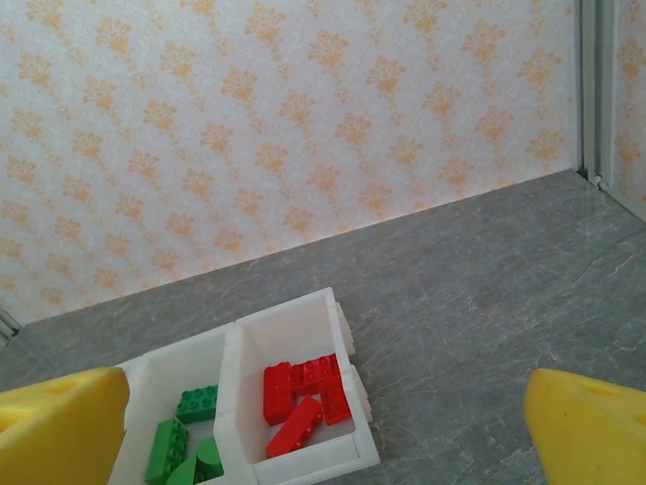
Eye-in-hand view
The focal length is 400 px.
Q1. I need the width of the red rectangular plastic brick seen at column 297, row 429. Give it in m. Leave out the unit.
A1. 0.025

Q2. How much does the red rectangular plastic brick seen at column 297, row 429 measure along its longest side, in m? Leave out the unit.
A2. 0.061

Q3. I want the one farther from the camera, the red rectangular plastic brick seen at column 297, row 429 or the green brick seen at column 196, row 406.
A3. green brick

